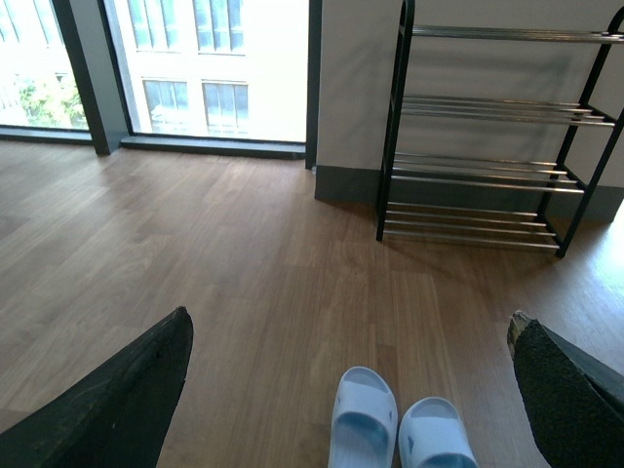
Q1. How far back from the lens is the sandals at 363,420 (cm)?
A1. 57.0 cm

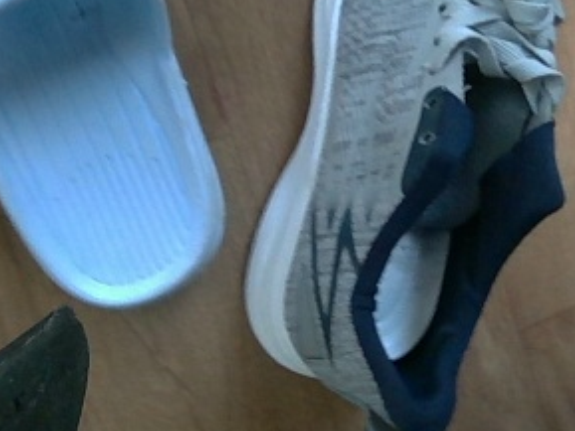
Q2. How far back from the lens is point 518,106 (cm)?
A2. 28.2 cm

